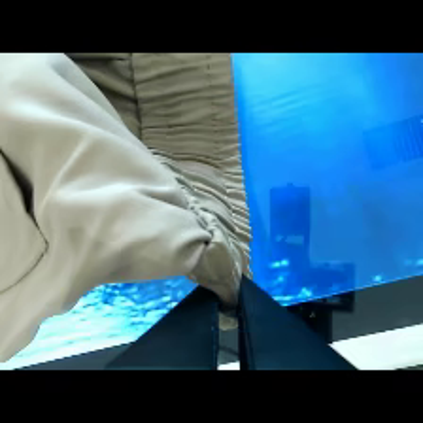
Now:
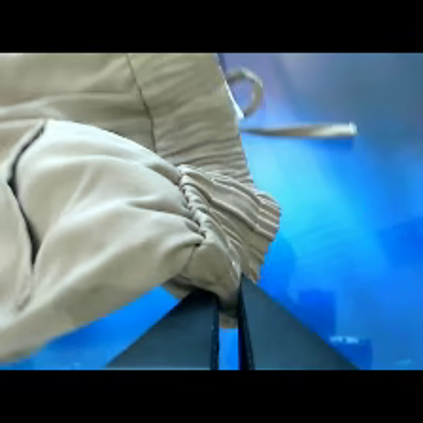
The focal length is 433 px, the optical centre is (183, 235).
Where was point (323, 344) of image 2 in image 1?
on the gripper
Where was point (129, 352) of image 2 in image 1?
on the gripper
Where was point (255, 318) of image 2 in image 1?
on the gripper
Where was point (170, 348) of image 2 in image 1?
on the gripper
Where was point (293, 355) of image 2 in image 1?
on the gripper
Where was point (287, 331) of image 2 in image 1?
on the gripper
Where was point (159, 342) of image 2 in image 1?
on the gripper
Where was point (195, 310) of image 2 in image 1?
on the gripper
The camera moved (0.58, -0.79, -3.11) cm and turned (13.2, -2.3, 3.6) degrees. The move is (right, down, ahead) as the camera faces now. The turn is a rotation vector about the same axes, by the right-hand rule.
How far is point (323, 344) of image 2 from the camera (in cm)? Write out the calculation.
Match in image 1: it moves with the camera, so can't triangulate
Depth by eye ≈ 11.0 cm
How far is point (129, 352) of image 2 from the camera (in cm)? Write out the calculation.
Match in image 1: it moves with the camera, so can't triangulate
Depth by eye ≈ 10.5 cm
